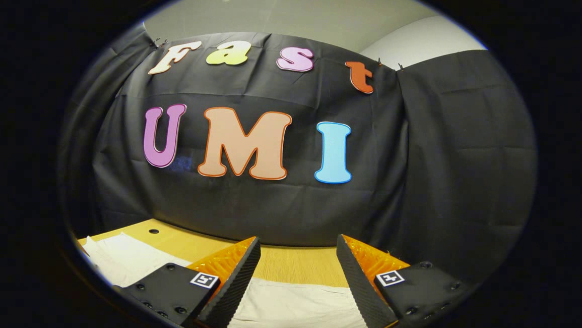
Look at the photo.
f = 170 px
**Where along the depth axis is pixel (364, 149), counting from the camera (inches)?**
28.1

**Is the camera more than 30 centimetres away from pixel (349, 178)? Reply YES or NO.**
YES.

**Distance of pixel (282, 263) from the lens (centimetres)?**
49.7

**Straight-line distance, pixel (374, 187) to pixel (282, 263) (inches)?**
22.0

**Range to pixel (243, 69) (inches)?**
25.4

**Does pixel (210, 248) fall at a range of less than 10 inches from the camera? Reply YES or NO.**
NO.

